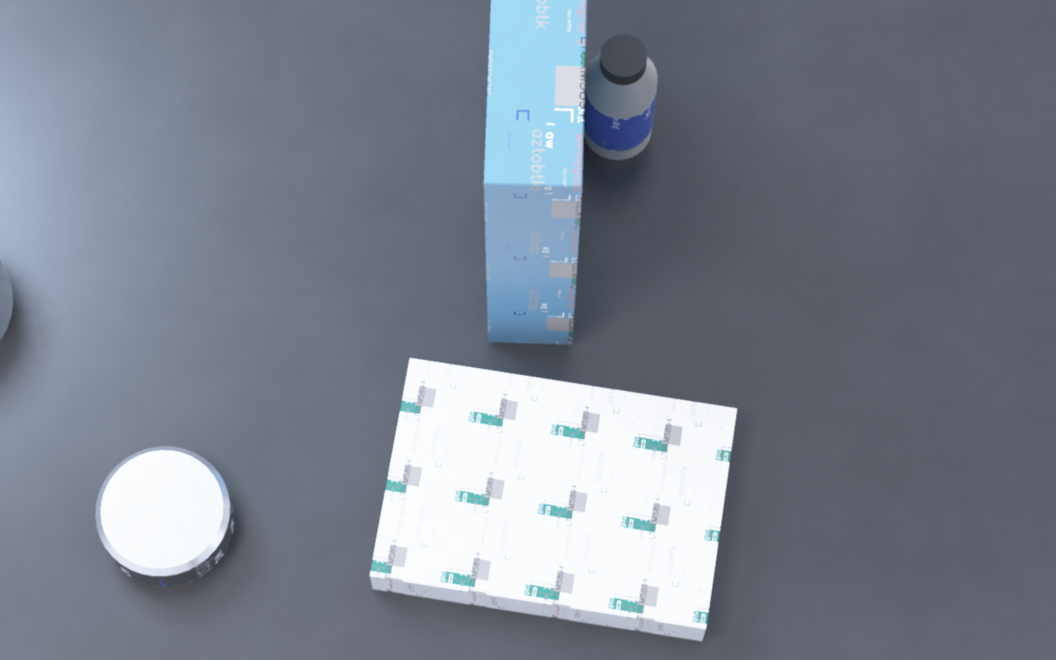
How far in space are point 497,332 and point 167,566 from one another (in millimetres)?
261

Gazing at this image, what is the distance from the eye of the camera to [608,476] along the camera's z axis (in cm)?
168.6

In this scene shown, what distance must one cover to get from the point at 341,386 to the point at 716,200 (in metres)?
0.28

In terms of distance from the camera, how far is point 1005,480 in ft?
5.66

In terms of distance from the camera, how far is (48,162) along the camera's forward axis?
1.79 m

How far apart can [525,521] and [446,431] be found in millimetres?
78

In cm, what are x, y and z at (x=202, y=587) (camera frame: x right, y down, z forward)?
(-20.8, 16.4, 169.8)

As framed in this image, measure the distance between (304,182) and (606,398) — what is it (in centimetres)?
26.1

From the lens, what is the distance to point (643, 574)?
1.67 meters

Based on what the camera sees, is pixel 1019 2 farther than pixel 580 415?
Yes

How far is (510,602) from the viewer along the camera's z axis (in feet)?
5.49

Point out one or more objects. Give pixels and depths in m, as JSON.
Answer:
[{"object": "can", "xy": [165, 516], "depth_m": 1.677}, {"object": "bottle", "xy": [619, 98], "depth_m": 1.713}]

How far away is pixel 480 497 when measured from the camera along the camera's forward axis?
66.19 inches

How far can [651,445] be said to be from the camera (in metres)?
1.69

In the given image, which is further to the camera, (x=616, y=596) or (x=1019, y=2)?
(x=1019, y=2)

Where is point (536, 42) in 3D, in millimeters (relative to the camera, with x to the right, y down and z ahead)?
(5, -165, 1524)

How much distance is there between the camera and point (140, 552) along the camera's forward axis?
1.67 meters
